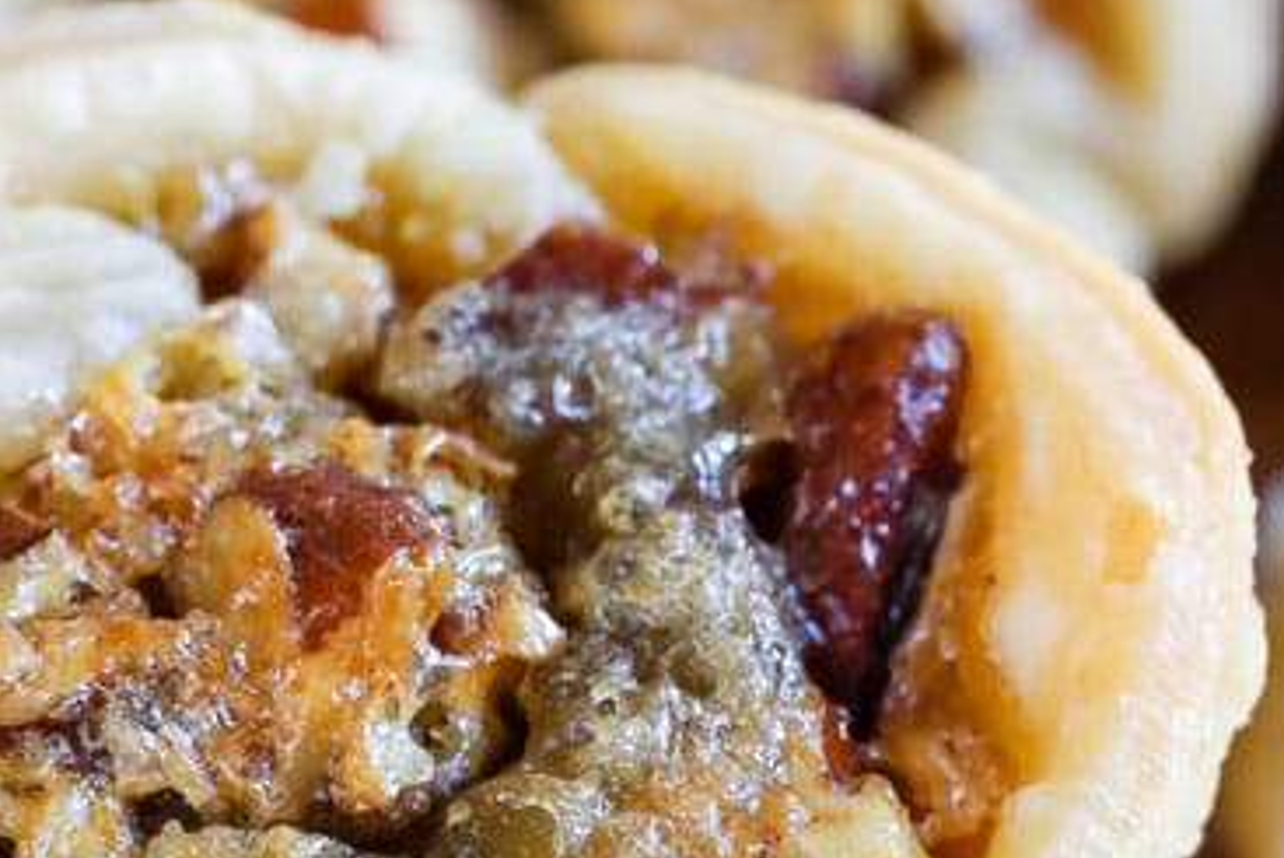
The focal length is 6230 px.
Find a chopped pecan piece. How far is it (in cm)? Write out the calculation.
Pixel: (869, 488)
Opposite edges: (851, 719), (893, 309)
Size in the image = √((893 - 851)² + (719 - 309)²) = 412 px
Real size ≈ 1.3 cm
Depth = focal length · real size / size in the image = 6230 · 1.3 / 412 = 19.7 cm
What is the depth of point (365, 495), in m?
0.19
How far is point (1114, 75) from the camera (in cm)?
27.5
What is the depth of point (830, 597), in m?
0.20
